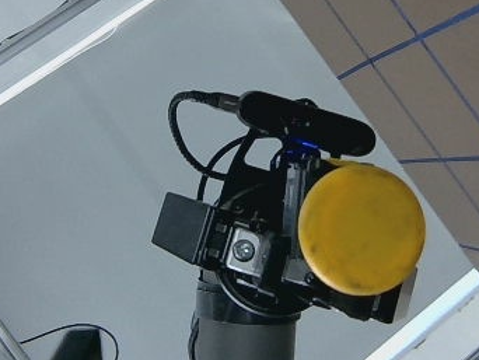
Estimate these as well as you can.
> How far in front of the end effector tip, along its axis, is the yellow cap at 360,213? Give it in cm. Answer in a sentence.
The remaining forward travel before the fingers are even with the yellow cap at 360,213 is 4.3cm.
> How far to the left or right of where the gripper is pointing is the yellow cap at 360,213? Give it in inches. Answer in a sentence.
Taken left-right from the claw, the yellow cap at 360,213 is located 0.9in to the right.
